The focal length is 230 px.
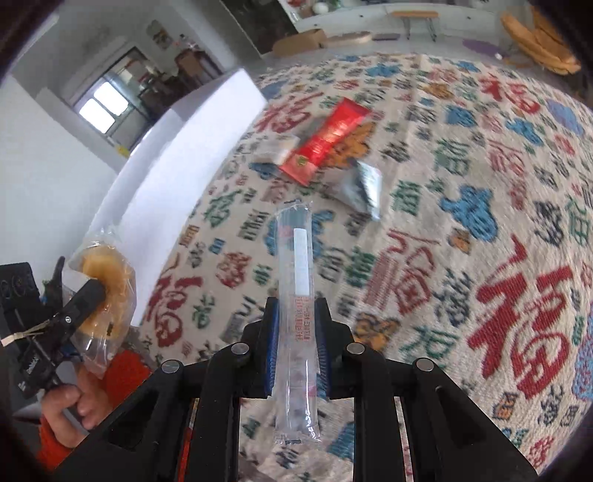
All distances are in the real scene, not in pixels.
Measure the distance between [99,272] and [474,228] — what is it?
0.988 feet

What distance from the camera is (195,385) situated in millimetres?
60

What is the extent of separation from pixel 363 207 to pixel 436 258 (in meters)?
0.08

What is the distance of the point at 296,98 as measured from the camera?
368mm

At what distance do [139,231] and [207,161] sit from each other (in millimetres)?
157

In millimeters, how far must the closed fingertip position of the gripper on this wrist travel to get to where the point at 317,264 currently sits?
80

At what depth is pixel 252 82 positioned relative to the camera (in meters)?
0.36

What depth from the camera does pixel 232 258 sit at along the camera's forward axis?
25.6cm

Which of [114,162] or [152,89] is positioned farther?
[152,89]

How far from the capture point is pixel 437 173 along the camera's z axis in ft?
0.61

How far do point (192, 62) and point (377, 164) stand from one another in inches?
173.01

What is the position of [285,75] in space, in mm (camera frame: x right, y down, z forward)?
(-19, -426, 460)

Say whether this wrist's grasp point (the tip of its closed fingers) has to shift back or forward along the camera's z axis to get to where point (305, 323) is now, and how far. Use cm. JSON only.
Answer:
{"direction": "back", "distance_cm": 2.5}

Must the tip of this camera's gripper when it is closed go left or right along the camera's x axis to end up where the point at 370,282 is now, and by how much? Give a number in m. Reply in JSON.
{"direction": "right", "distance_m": 0.061}

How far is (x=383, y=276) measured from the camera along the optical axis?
17.2 centimetres

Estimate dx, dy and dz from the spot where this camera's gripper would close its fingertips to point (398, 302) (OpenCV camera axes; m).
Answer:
(0.079, 0.007, 0.029)

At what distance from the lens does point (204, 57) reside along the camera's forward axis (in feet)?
9.38

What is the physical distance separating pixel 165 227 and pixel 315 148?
0.792 ft

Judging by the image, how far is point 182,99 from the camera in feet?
1.48

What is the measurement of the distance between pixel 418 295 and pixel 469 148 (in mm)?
175

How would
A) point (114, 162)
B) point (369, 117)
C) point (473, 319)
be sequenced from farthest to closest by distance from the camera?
point (114, 162) → point (369, 117) → point (473, 319)

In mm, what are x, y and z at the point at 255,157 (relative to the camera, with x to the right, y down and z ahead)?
(-53, -124, 305)

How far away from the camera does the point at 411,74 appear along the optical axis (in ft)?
0.88

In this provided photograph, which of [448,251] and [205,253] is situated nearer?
[448,251]

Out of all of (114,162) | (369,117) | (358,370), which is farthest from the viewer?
(114,162)

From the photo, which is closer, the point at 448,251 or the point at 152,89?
the point at 448,251

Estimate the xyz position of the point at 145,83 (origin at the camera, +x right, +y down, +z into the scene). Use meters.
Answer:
(-3.172, -3.485, 3.199)
